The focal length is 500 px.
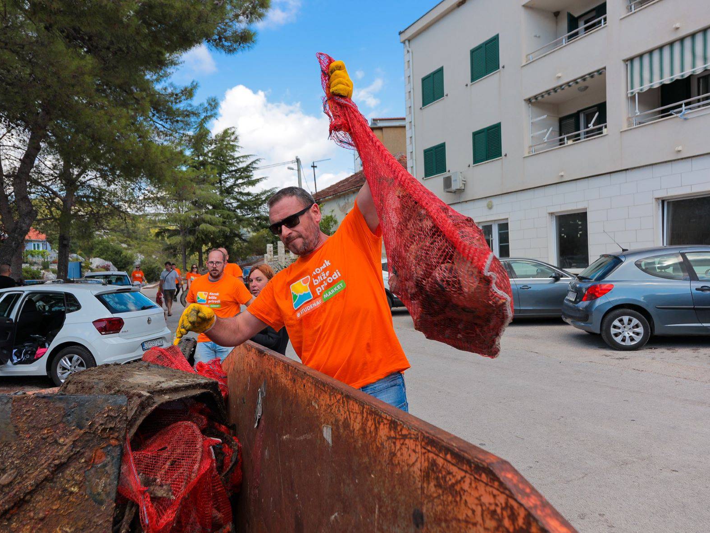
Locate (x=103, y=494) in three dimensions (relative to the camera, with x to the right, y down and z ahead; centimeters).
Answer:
(-92, 83, 182)

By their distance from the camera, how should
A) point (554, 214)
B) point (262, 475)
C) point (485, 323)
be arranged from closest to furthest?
point (485, 323), point (262, 475), point (554, 214)

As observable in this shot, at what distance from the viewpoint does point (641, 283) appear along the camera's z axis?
26.0 feet

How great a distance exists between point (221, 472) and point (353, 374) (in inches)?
34.7

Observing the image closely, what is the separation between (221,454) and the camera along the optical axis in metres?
2.52

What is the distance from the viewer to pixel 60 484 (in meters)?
1.80

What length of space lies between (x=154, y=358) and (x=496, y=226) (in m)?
15.4

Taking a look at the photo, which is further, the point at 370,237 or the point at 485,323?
the point at 370,237

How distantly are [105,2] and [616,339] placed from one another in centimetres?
995

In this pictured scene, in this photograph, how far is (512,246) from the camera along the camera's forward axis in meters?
16.6

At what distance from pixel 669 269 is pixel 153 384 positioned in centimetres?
819

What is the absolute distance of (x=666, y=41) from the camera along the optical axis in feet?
40.1

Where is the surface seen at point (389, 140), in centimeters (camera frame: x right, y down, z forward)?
(210, -777, 3088)

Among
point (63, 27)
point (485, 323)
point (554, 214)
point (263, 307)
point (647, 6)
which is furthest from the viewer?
point (554, 214)

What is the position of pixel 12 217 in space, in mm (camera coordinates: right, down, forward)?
(-8673, -1250, 12646)

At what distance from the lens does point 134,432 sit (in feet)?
6.76

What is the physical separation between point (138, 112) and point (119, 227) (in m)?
8.26

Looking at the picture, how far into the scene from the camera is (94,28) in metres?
8.92

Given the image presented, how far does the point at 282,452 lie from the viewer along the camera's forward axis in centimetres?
213

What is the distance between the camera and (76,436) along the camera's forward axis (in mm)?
1875

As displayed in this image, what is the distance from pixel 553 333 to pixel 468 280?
30.0ft

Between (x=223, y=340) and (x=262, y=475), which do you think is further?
(x=223, y=340)

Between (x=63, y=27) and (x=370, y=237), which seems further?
(x=63, y=27)
